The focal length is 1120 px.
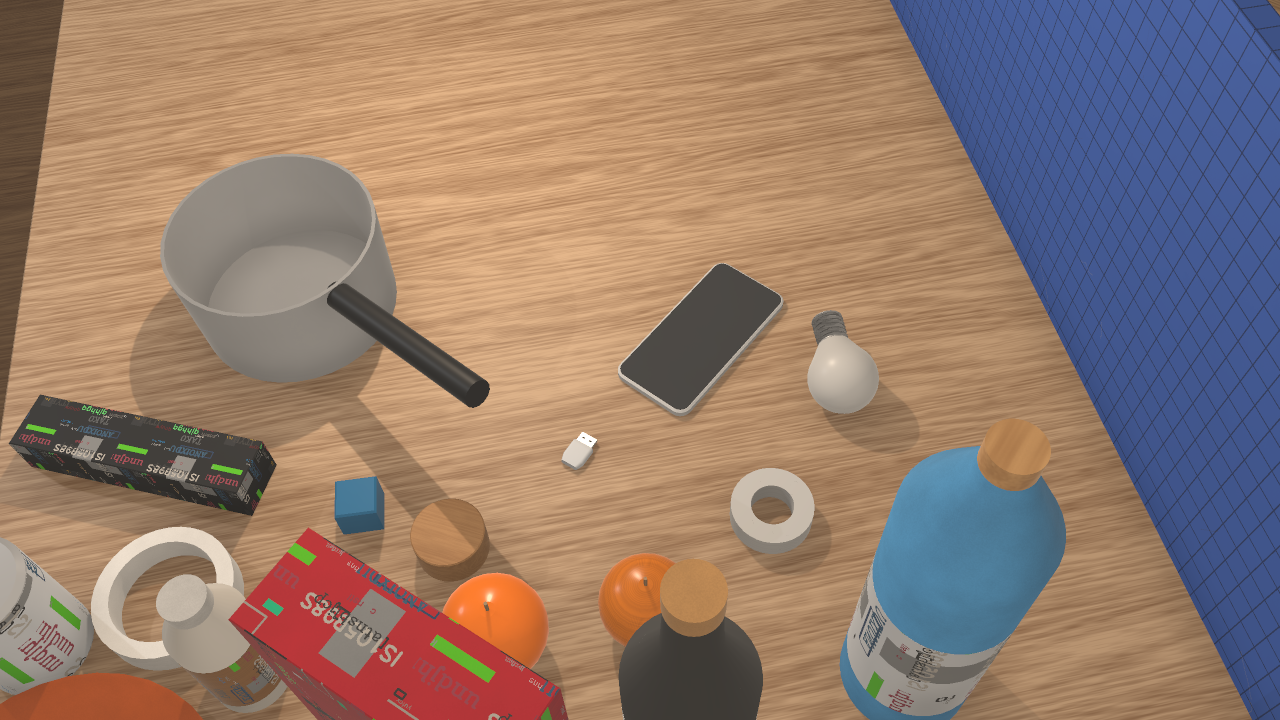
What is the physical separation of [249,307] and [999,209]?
665mm

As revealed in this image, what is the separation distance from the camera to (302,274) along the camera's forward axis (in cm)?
98.1

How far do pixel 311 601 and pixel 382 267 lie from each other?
0.389 meters

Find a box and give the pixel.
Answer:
(145, 454)

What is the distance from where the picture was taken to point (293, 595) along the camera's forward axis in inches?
23.21

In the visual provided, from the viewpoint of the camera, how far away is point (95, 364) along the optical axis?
937 millimetres

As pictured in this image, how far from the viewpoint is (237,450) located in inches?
33.18

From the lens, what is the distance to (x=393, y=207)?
40.49 inches

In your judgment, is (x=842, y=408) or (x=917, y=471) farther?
(x=842, y=408)

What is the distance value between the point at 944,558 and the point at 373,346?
1.800 feet

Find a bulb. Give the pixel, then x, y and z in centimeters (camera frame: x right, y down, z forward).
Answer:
(840,367), at (15.3, 0.6, 85.3)

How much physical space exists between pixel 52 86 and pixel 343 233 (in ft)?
1.272

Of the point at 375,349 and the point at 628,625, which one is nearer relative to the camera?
the point at 628,625

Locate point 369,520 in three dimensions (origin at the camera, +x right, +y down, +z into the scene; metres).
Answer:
(-0.201, 0.119, 0.829)

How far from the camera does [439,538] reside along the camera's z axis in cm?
80.8

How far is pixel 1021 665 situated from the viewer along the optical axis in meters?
0.774

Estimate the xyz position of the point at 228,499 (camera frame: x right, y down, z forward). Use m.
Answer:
(-0.308, 0.104, 0.836)

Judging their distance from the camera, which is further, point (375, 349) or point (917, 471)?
point (375, 349)

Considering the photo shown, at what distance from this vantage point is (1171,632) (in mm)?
785
